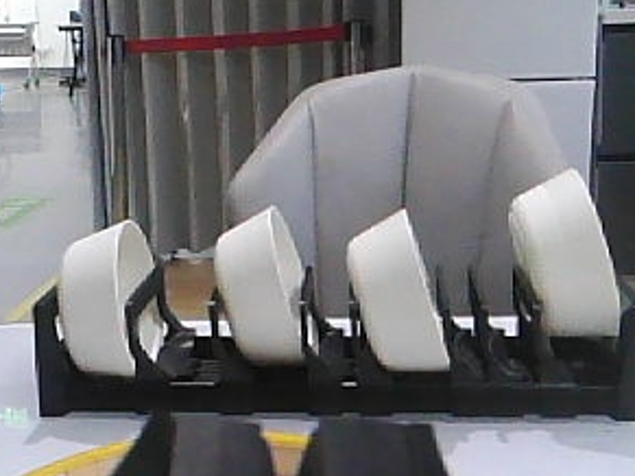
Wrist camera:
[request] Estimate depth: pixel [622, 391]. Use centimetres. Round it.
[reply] Roughly 69 centimetres.
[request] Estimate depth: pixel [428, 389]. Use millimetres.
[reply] Roughly 699 millimetres.
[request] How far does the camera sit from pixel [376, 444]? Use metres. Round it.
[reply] Roughly 0.11 metres.
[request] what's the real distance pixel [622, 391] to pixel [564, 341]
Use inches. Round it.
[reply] Roughly 2 inches.
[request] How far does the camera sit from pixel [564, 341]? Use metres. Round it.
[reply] Roughly 0.72 metres.
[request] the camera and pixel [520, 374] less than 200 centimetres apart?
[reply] Yes.
